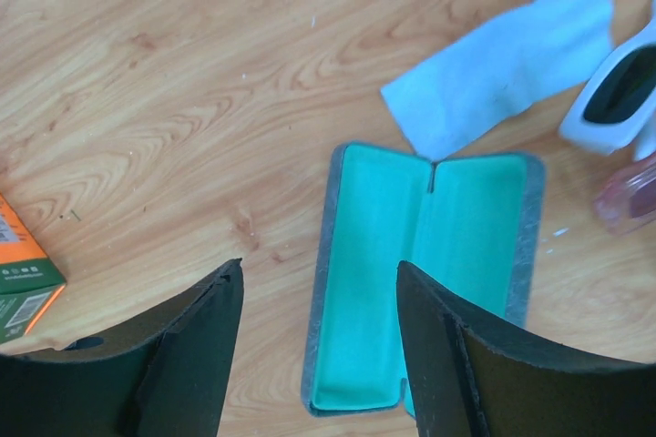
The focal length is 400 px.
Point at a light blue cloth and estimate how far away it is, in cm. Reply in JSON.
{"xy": [536, 50], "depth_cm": 23.3}
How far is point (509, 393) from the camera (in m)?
0.06
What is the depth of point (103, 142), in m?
0.33
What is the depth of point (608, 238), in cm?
23.3
